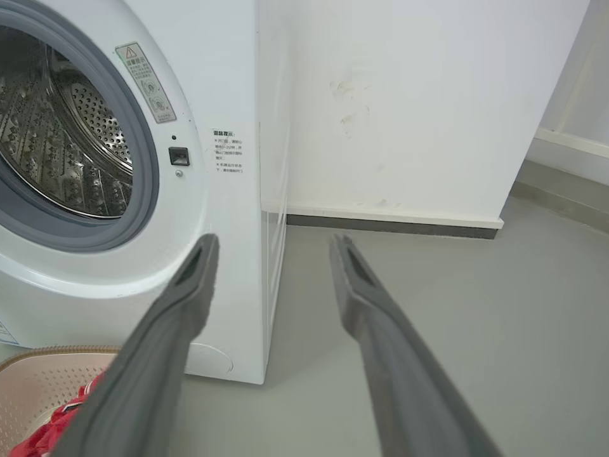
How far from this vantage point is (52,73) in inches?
24.68

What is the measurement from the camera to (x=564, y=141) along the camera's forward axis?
52.69 inches

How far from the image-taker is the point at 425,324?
78.7 cm

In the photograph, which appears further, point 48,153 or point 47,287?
point 48,153

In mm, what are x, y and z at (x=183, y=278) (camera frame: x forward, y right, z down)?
(88, -35, 15)

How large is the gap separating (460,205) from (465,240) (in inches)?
5.01

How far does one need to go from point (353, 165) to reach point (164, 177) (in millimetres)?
693

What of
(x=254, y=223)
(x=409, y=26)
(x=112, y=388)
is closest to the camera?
(x=112, y=388)

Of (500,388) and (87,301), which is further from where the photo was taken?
(500,388)

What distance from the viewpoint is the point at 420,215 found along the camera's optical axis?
1061 mm

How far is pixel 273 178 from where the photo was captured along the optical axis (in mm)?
464

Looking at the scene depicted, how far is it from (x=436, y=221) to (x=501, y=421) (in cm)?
59.6

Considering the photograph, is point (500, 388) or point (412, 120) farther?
point (412, 120)

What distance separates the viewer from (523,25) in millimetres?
764

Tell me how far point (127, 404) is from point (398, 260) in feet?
3.204

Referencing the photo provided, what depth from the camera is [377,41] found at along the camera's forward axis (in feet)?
2.579

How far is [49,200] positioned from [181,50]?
43.0 centimetres

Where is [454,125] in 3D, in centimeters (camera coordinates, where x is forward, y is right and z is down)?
(89.9, 41.1, -28.5)

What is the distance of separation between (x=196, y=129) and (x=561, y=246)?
4.011ft

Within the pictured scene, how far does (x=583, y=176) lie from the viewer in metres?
1.397

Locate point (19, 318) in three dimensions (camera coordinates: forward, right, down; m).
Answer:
(0.534, -0.549, 0.175)

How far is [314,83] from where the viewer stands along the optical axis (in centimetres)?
84.5

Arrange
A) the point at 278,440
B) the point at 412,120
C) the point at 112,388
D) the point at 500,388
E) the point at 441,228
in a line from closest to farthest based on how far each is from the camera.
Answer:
the point at 112,388 → the point at 278,440 → the point at 500,388 → the point at 412,120 → the point at 441,228
